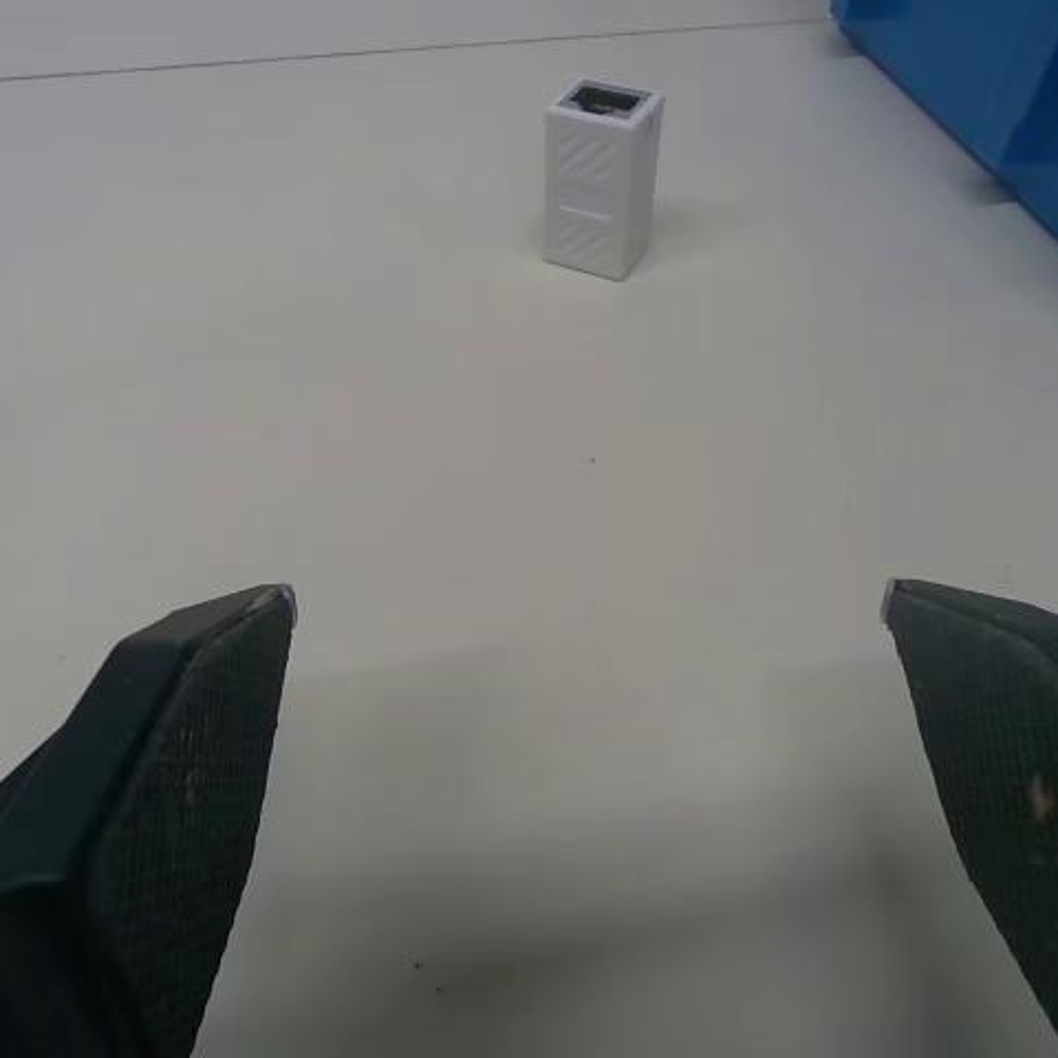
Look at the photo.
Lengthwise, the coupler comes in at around 4 centimeters.
